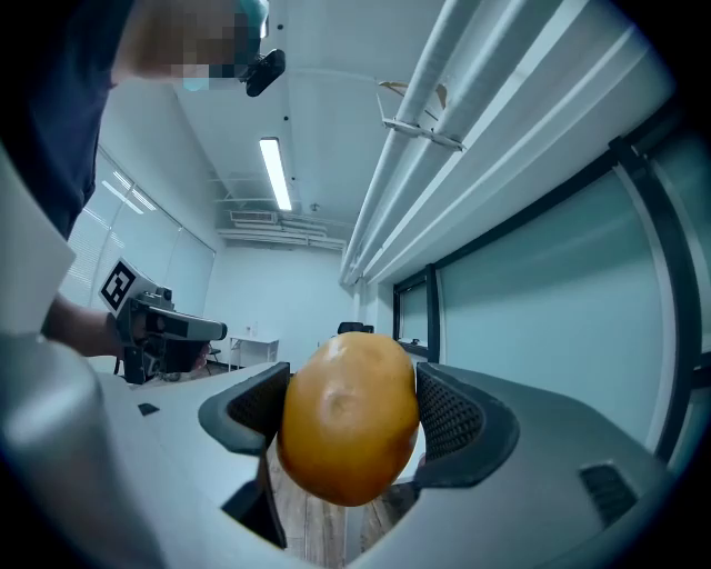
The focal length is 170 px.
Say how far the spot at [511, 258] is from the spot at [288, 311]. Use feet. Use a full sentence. The 3D distance between the spot at [511, 258] and the spot at [288, 311] comes to 11.6 ft.
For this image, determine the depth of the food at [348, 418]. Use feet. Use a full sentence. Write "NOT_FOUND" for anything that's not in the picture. The camera sees the food at [348, 418] at a depth of 0.2 ft.
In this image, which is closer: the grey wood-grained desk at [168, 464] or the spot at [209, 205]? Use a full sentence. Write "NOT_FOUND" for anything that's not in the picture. NOT_FOUND
